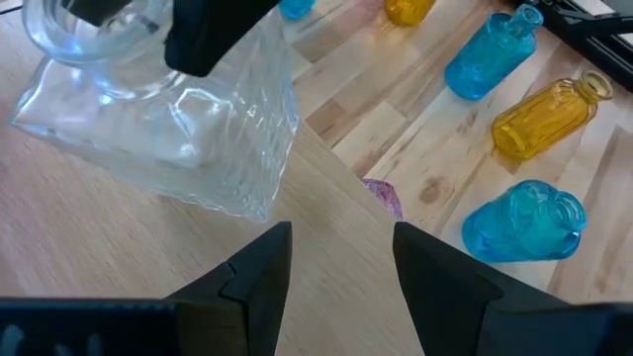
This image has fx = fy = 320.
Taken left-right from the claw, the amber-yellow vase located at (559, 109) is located 23.7 cm right.
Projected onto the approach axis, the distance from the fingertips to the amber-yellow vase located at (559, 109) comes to 23.6 cm.
